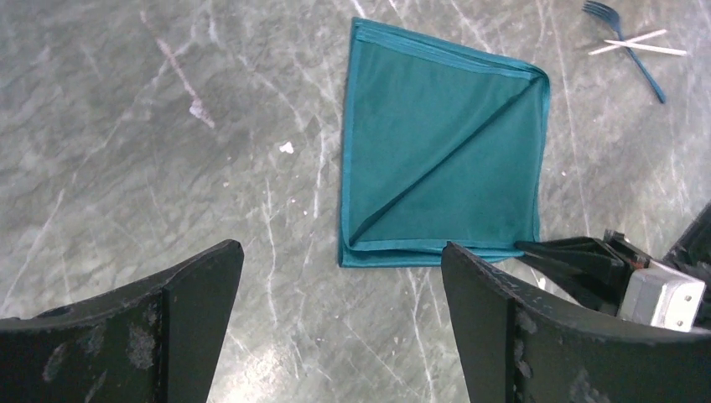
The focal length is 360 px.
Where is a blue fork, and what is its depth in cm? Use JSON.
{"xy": [610, 17], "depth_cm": 50.4}
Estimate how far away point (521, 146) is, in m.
0.436
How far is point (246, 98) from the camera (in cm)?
32.1
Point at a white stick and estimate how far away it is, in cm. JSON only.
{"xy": [640, 38], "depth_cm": 53.3}
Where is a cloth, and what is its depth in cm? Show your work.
Location: (445, 113)
Opposite edges: (433, 265), (451, 43)
Span in the image = √((451 - 433)² + (265 - 43)²) = 223 px
Physical span ≈ 24.6 cm
Depth = focal length × physical span / span in the image = 360 × 24.6 / 223 = 39.7 cm
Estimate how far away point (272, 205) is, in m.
0.328
